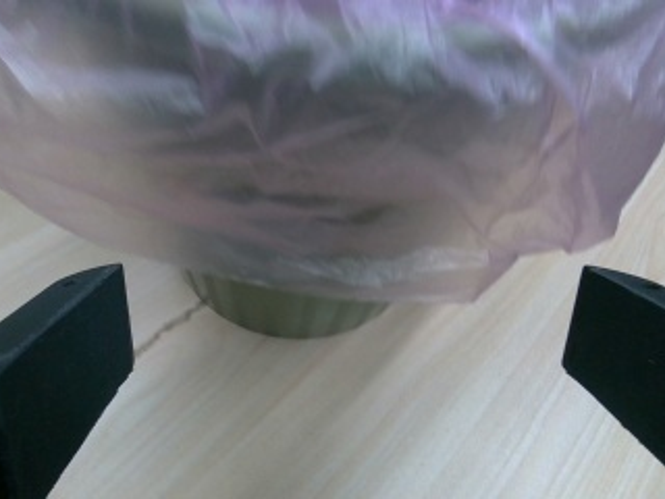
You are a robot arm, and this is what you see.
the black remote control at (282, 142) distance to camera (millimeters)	Can't see any black remote control
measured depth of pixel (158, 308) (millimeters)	262
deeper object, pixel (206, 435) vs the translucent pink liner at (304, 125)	pixel (206, 435)
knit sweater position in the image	Not in view
